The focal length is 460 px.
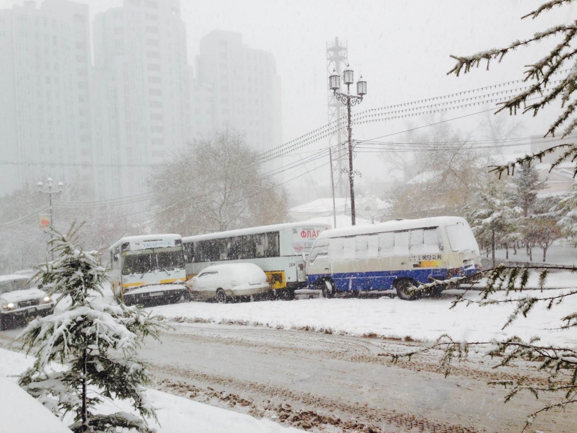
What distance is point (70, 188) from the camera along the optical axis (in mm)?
66688

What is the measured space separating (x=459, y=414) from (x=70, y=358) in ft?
13.5

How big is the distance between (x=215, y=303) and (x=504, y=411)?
1511 centimetres

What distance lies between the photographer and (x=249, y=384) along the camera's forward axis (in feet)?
22.7

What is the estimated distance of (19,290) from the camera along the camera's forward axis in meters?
16.9

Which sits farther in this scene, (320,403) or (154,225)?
(154,225)

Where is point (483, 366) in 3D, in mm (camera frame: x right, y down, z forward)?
(3015, 2317, 7086)

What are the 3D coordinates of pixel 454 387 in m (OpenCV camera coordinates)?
(2.21, 2.28, 6.11)

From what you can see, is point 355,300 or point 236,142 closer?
point 355,300

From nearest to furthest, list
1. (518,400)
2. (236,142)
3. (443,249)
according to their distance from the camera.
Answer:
(518,400)
(443,249)
(236,142)

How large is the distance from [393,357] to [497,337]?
6145 millimetres

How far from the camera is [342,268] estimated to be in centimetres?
1752

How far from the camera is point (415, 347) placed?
8.61 m

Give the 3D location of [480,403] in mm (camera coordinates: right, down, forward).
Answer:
(2287, 2233, 5453)

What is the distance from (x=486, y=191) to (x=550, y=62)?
21.8 metres

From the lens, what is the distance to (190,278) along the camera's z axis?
979 inches

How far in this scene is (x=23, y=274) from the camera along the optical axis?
807 inches

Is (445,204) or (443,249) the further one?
(445,204)

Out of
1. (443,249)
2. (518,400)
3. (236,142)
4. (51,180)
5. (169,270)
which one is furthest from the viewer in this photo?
(236,142)

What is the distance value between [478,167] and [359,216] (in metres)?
28.2

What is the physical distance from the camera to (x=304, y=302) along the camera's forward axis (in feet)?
54.6

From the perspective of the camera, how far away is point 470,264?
15320 mm

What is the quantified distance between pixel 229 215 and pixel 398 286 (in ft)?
79.1
